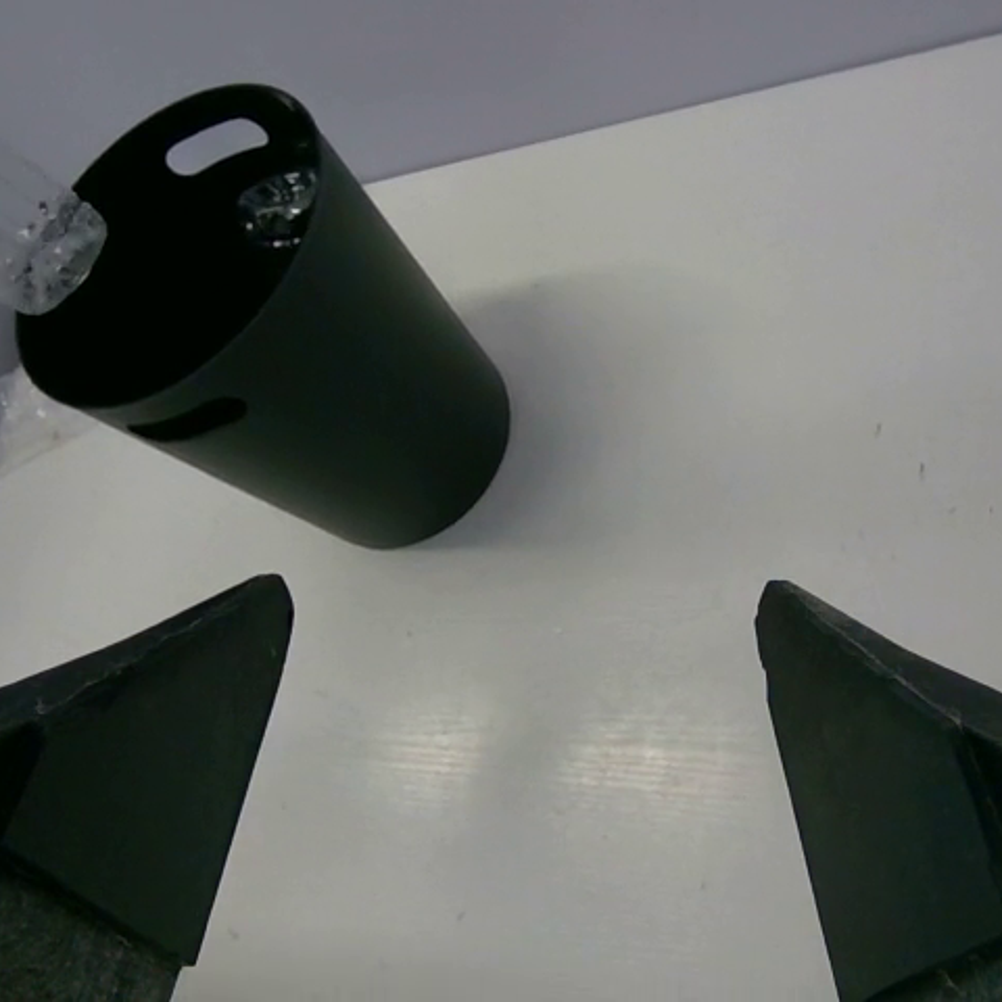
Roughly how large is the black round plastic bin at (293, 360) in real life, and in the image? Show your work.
Real span ~ 27.4 cm
Opposite edges: (100, 212), (508, 410)
Apparent span = sqrt((508 - 100)**2 + (410 - 212)**2) = 454 px
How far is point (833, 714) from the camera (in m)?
0.11
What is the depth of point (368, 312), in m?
0.42
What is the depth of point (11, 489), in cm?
77.0
